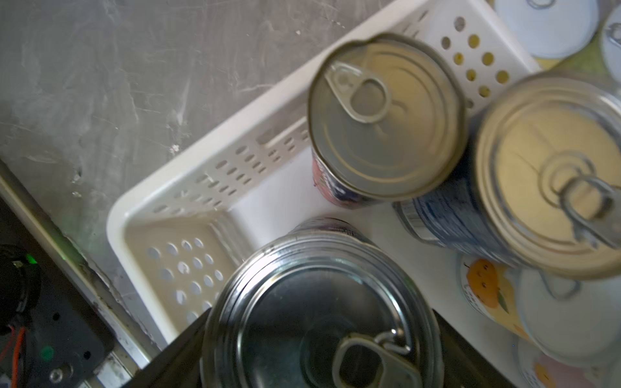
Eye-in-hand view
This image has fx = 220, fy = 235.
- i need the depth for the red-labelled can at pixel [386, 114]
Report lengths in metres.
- 0.101m
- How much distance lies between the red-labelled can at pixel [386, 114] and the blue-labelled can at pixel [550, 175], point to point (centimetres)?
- 7.7cm
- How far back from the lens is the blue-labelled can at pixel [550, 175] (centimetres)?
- 9.8cm
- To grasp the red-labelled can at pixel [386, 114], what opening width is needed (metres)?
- 0.071m
